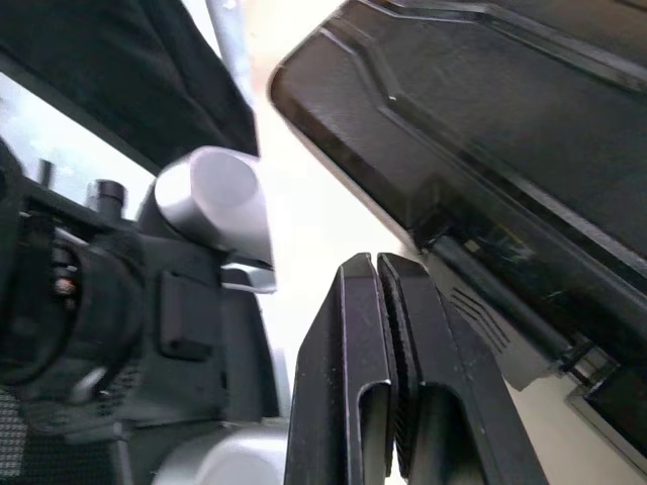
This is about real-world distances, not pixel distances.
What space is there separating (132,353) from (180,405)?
0.162 feet

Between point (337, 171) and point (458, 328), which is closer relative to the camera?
point (458, 328)

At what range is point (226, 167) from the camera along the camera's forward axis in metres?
0.35

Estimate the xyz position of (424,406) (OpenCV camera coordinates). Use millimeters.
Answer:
(16, 25, 60)

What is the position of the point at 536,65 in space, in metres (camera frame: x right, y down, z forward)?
(0.049, -0.040, 0.088)

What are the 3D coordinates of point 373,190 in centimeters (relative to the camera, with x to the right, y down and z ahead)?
(1.3, -1.2, 9.4)

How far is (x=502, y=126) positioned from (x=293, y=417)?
0.07 m

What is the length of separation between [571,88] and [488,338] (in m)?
0.06

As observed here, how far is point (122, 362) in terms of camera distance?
0.22m

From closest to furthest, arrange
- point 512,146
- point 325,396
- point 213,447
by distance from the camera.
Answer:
point 325,396 → point 512,146 → point 213,447

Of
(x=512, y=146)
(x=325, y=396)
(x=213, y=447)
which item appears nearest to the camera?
(x=325, y=396)

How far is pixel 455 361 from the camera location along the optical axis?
0.06m

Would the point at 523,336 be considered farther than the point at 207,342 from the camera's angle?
No

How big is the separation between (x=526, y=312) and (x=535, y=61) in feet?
0.18

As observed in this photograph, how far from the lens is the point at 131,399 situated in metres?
0.22

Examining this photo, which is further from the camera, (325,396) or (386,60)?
(386,60)

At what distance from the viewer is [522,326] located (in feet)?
0.26

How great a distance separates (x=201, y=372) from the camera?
0.869 ft

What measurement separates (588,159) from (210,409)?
0.26 meters

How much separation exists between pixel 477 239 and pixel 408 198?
0.057ft

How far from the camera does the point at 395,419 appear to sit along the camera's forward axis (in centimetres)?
6.2

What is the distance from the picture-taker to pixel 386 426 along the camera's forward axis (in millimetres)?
62

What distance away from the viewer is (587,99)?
82 millimetres
